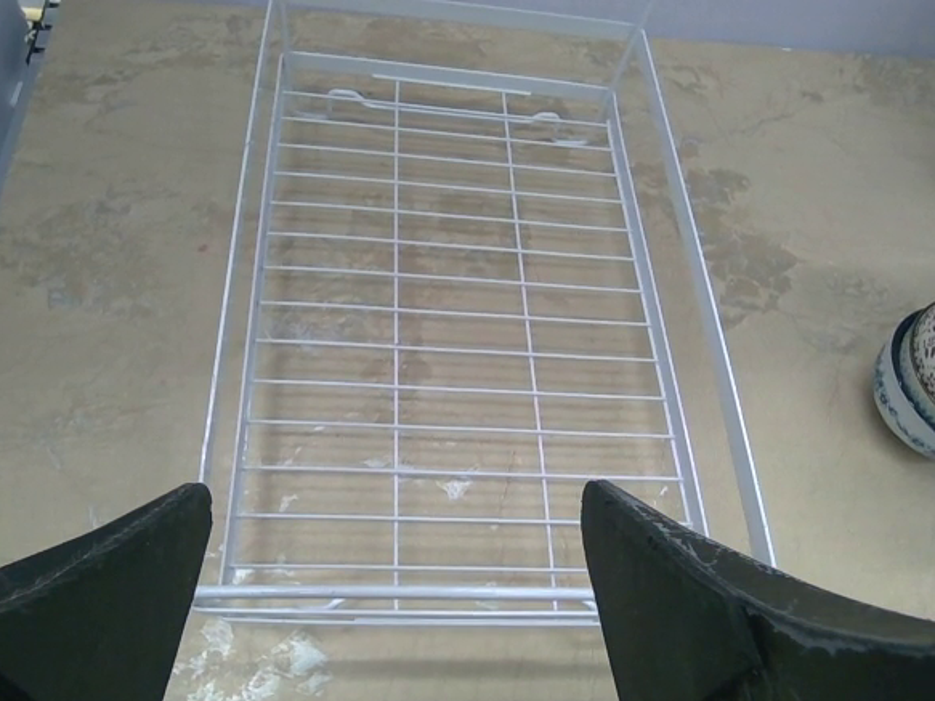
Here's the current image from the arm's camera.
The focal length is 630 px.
> Does reaching the bowl at (x=897, y=409) mean moving the hand left or right?
right
> In the approach direction, what's the distance between the fingertips and the bowl at (x=897, y=409)? A rough figure will do.
about 18 cm
